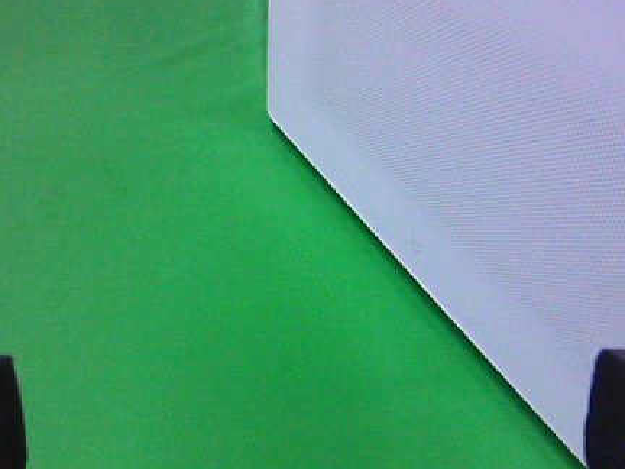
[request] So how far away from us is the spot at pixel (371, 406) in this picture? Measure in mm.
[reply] 396 millimeters
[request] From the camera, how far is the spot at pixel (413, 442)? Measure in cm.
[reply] 38.3 centimeters
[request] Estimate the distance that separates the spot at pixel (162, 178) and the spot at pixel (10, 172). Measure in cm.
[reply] 10.8 centimeters
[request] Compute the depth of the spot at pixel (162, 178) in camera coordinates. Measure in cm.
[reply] 50.6 centimeters
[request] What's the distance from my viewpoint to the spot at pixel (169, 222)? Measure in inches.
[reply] 18.9 inches
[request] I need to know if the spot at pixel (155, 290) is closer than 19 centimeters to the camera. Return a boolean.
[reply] false
